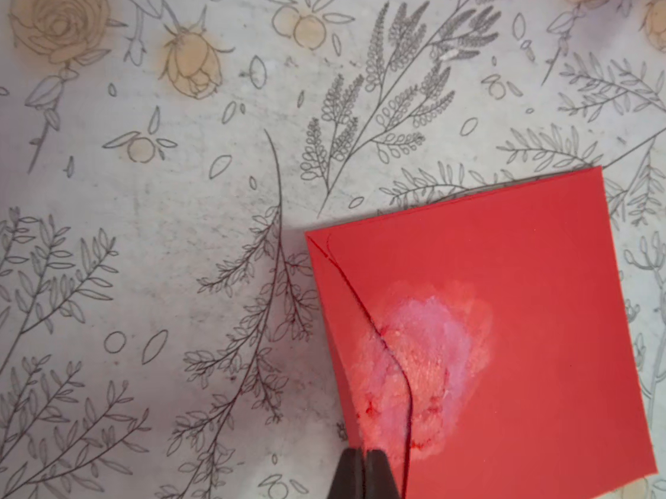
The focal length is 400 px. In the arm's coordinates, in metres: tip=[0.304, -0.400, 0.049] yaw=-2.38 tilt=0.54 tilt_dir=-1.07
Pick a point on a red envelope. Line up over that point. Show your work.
Red envelope: at (485, 282)
Spot straight below the gripper: (359, 412)
Offset right in the picture: about 0.043 m
Offset up in the picture: about 0.038 m
Picture right, in the arm's axes = (cos(yaw), sin(yaw)) = (cos(-2.38), sin(-2.38)) = (-0.724, -0.690)
Picture up, in the arm's axes = (-sin(yaw), cos(yaw)) = (0.690, -0.724)
Move = offset right * picture right + offset up * picture up = 0.043 * (-0.724, -0.690) + 0.038 * (0.690, -0.724) = (-0.005, -0.057) m
Target = tip + move = (0.304, -0.400) + (-0.005, -0.057) = (0.299, -0.457) m
Length of the move = sqrt((-0.005)^2 + (-0.057)^2) = 0.057 m
Lined up already (within 0.02 m)? 0.057 >= 0.02, so no
